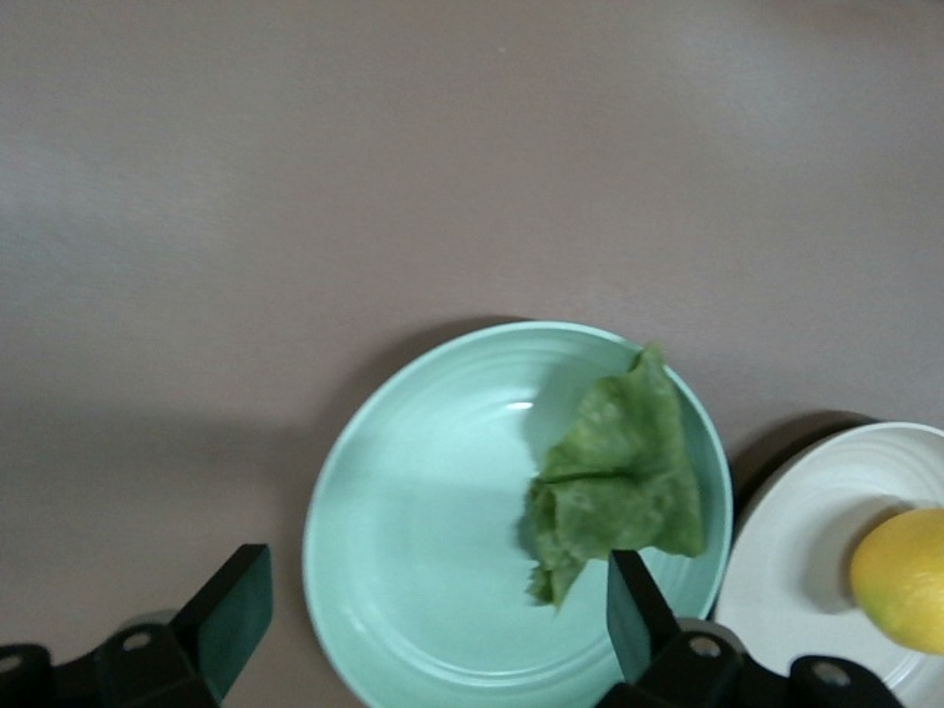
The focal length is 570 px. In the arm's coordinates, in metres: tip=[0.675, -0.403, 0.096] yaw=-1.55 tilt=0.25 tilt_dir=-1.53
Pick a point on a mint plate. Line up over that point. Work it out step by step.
Mint plate: pixel (412, 546)
Spot straight below the gripper: (403, 486)
Offset right in the picture ≈ 0.003 m
Offset up in the picture ≈ -0.028 m
Picture right, in the arm's axes = (cos(yaw), sin(yaw)) = (cos(-1.55), sin(-1.55)) = (0.021, -1.000)
Picture up, in the arm's axes = (-sin(yaw), cos(yaw)) = (1.000, 0.021)
Move = offset right × picture right + offset up × picture up = 0.003 × (0.021, -1.000) + (-0.028) × (1.000, 0.021) = (-0.028, -0.004) m
Target = tip + move = (0.675, -0.403) + (-0.028, -0.004) = (0.647, -0.407) m
Distance to move = √((-0.028)² + (-0.004)²) = 0.028 m
Lined up before moving (within 0.02 m)? 0.028 ≥ 0.02, so no
